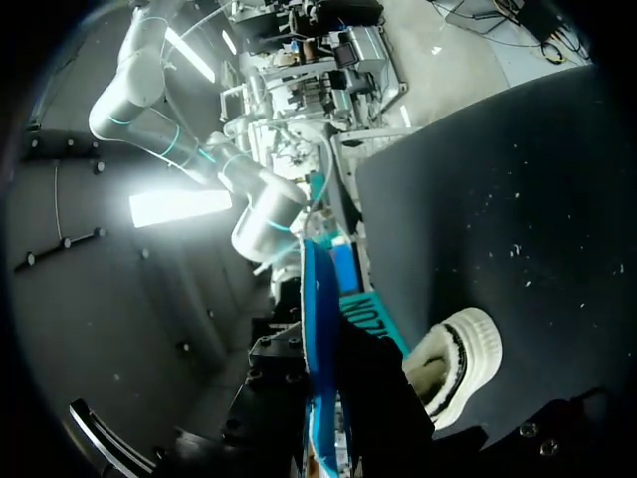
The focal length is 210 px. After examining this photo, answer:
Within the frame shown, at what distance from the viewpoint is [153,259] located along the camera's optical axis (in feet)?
6.750

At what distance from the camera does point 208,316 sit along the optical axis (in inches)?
116.40

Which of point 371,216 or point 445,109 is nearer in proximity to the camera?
point 371,216

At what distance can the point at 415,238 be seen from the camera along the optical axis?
0.288 metres

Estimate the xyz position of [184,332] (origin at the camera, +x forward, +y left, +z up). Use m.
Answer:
(2.355, 2.019, -1.256)

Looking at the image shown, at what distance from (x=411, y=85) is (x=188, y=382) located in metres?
4.192

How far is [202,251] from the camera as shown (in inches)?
127.25

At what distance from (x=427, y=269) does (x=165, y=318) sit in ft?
9.907

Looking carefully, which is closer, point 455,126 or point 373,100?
point 455,126

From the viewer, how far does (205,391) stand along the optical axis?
2248mm

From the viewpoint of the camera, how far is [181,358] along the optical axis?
83.58 inches

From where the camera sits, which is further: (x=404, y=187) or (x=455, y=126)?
(x=404, y=187)

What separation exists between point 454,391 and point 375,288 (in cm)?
55.4

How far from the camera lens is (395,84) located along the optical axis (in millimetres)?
1229

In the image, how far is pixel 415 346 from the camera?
1.154ft

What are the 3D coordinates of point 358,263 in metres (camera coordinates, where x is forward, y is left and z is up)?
(1.422, -0.233, -0.126)

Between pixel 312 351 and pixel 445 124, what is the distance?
0.203 m
